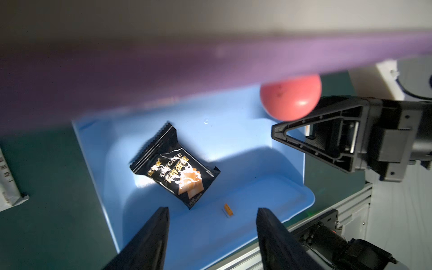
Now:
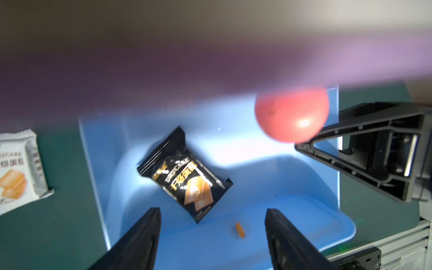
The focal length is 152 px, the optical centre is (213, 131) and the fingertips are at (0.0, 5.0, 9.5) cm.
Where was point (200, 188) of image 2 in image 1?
[192, 179]
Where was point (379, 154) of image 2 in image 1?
[334, 137]
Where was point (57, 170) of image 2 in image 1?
[30, 175]
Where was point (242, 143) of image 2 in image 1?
[228, 133]
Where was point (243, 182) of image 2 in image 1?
[229, 170]
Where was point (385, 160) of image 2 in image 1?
[337, 142]
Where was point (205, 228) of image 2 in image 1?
[198, 212]
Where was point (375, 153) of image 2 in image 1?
[331, 137]
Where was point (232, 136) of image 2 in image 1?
[218, 127]
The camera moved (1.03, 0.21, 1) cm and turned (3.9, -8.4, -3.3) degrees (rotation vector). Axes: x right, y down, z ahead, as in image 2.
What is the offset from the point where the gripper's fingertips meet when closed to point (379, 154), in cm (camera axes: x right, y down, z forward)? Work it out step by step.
In image 1: (334, 137)
Lens distortion: small
Without the rotation = (334, 137) rotated by (-3.9, 8.4, 3.3) degrees = (376, 158)
Disparity in y = 158 - 154 = 4 px, too small to triangulate
Depth by eye ≈ 11.5 cm
Right of the camera ≈ 12.7 cm
Down from the camera ≈ 1.6 cm
Offset = (right, down, depth) - fingertips = (12.7, 1.6, 11.5) - (0.0, 5.0, 9.5) = (12.7, -3.4, 2.0) cm
Between the fingers? no
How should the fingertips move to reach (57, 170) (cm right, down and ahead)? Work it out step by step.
In image 1: (30, 175)
Lens distortion: small
Without the rotation = (30, 175) rotated by (-3.9, 8.4, 3.3) degrees = (72, 170)
Disparity in x = 72 - 57 = 15 px
Pixels from centre = 72 - 213 = -141 px
Depth = (focal length × move right - pixels from centre × move ahead) / disparity = (152 × 1.03 - (-141) × 1) / 15 = (156.56 - (-141)) / 15 = 297.56 / 15 = 19.8 cm
Right of the camera ≈ -20.5 cm
Down from the camera ≈ 4.8 cm
Offset = (right, down, depth) - fingertips = (-20.5, 4.8, 19.8) - (0.0, 5.0, 9.5) = (-20.5, -0.2, 10.3) cm
Between the fingers? no
